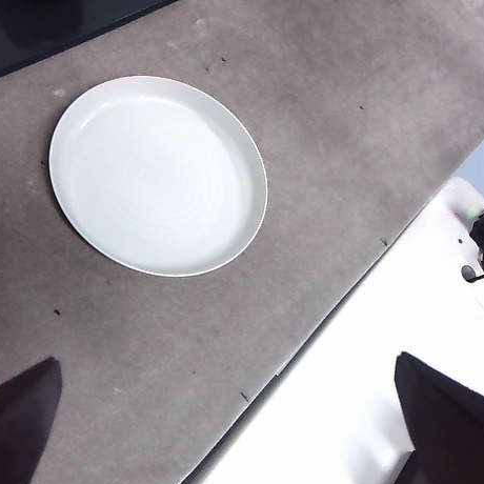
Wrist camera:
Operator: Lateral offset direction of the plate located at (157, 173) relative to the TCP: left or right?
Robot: Left
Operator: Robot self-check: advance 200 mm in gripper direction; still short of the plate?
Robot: Yes
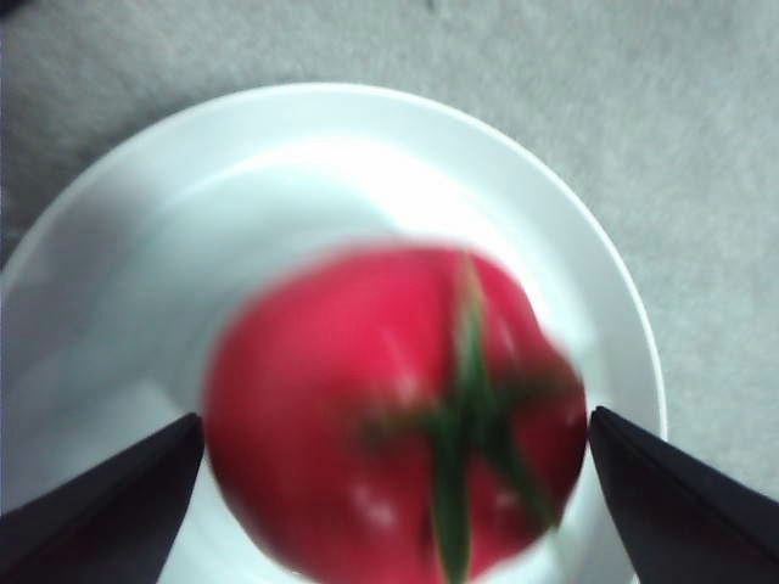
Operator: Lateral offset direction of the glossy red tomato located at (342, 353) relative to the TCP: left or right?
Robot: Left
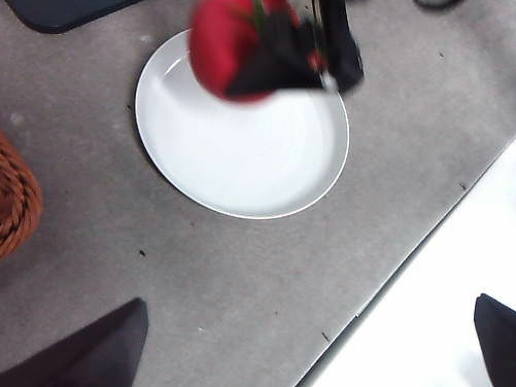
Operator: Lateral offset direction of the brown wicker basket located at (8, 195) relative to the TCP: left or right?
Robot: Left
